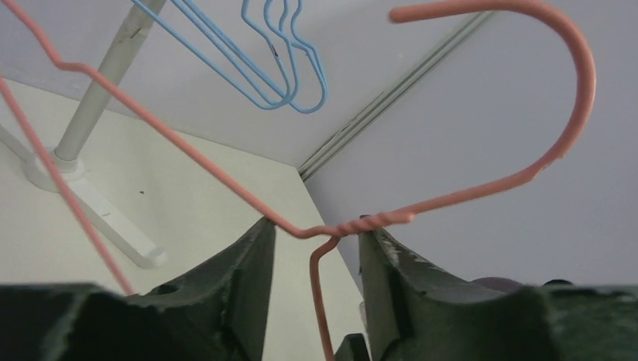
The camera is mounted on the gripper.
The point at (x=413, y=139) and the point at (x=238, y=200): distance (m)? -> 0.474 metres
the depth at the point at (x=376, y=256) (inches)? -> 4.0 inches
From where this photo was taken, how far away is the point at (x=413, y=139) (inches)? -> 34.4 inches
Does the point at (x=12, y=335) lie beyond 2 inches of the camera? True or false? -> false
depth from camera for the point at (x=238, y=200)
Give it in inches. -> 27.6 inches
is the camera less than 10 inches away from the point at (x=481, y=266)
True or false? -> false
